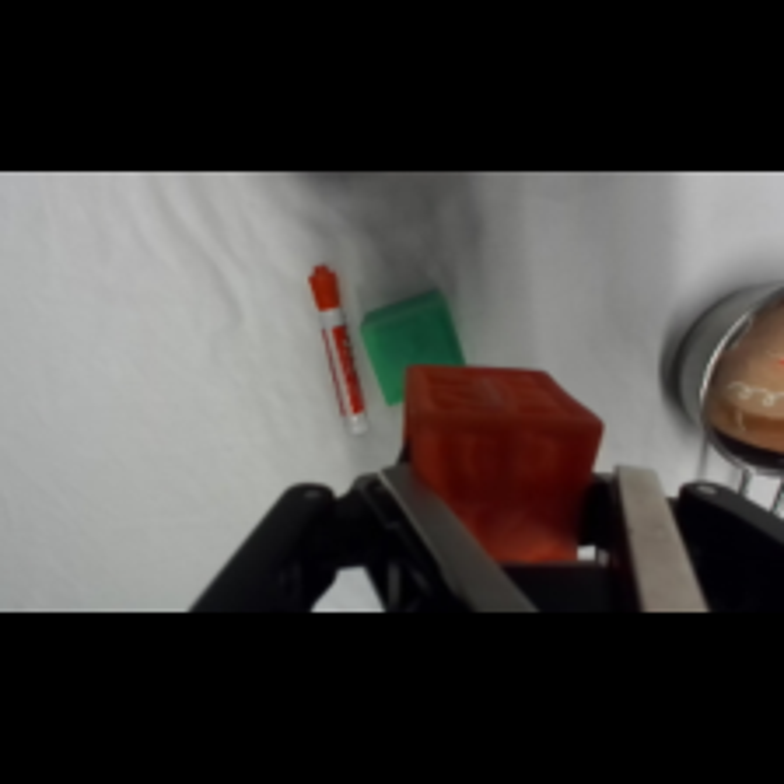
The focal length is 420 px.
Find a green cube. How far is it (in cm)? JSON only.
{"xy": [414, 334], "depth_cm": 25.2}
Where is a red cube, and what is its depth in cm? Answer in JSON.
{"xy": [502, 460], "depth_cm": 11.3}
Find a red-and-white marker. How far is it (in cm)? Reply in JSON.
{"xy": [337, 344], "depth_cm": 29.3}
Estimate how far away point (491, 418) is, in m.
0.111
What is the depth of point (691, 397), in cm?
28.3
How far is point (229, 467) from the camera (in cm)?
34.0
